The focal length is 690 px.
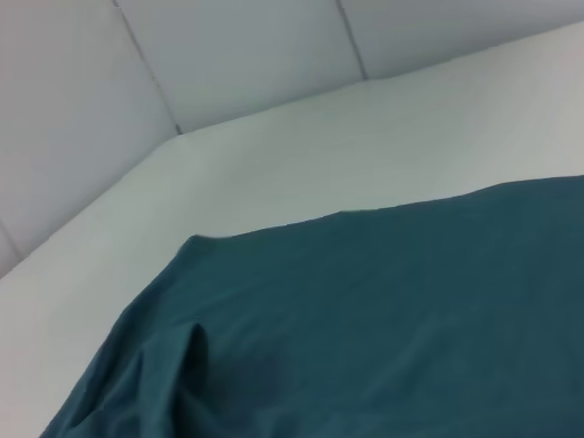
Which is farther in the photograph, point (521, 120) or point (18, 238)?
point (18, 238)

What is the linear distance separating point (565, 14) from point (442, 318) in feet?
1.786

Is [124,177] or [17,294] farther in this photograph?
[124,177]

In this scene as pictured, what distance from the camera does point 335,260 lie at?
55.6 cm

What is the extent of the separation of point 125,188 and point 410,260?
643 mm

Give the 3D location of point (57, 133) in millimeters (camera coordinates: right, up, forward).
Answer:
(-348, 127, 1023)

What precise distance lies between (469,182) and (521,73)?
0.791 ft

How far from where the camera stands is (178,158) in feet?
3.514

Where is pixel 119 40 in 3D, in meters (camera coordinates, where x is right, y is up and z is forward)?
(-0.284, 0.293, 1.134)

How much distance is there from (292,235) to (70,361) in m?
0.224

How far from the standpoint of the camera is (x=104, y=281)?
28.90 inches

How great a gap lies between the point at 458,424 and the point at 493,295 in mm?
108

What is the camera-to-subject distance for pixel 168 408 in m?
0.428

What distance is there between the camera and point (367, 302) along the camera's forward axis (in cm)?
48.2

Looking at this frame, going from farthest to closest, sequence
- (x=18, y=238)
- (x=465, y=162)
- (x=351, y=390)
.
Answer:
(x=18, y=238)
(x=465, y=162)
(x=351, y=390)

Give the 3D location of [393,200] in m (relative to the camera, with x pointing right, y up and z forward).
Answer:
(0.089, 0.016, 0.611)

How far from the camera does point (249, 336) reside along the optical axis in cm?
50.6

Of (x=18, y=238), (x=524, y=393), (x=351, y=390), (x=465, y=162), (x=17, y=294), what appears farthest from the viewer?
(x=18, y=238)

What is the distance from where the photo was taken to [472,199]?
552 millimetres

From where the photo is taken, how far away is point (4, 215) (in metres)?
0.936

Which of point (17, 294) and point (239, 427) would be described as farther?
point (17, 294)

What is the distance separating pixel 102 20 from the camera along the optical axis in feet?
3.631

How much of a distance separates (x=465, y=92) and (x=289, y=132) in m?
0.253
